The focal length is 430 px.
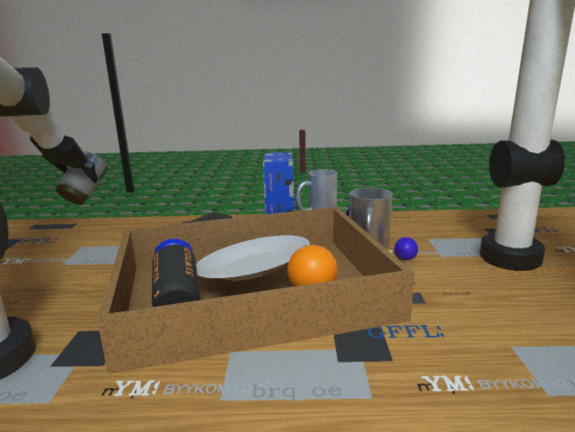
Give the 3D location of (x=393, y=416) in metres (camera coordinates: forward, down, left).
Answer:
(0.444, 0.206, -0.109)

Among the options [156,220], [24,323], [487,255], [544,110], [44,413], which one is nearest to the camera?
[44,413]

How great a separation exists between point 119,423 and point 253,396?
14.0cm

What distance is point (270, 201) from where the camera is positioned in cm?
91.9

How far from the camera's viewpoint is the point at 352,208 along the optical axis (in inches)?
32.42

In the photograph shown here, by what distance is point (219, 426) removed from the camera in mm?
438

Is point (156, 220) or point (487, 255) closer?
point (487, 255)

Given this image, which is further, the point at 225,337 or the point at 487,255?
the point at 487,255

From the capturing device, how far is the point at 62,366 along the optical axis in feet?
1.749

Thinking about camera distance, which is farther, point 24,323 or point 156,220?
point 156,220

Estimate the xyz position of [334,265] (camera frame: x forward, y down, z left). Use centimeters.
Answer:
(57.5, 6.5, -6.3)

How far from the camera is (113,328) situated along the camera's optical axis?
19.71 inches

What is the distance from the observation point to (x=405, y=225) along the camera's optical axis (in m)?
0.958

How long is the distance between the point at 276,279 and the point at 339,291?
0.188 meters

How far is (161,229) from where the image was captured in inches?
30.44

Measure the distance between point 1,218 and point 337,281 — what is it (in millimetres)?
420

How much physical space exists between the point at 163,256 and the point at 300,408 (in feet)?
0.931

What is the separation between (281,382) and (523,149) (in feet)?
1.716

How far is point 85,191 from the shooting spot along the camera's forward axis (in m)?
0.966

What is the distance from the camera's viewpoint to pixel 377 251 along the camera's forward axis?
66.2cm

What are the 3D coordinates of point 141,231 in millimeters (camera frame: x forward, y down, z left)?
(766, 28, 259)

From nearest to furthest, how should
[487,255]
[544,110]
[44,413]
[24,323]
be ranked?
[44,413], [24,323], [544,110], [487,255]

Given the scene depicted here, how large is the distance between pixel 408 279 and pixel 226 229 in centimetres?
35.9
